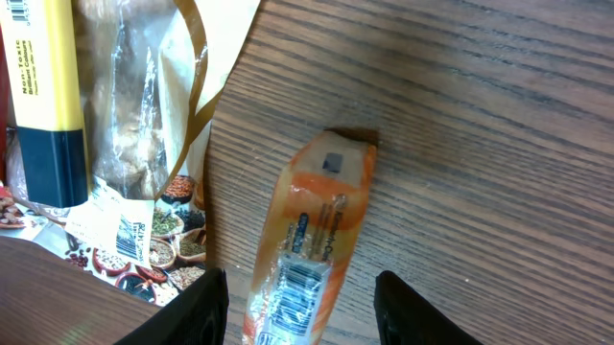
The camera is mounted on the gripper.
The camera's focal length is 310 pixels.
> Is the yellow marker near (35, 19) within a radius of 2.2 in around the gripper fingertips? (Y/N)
N.
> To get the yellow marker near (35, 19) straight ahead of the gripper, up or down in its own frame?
Up.
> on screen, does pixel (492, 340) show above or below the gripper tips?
Below.
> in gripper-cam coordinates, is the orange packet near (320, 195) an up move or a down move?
Up.
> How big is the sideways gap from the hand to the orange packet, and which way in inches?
Right: 0.2 in.
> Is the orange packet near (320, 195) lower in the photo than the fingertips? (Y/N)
N.
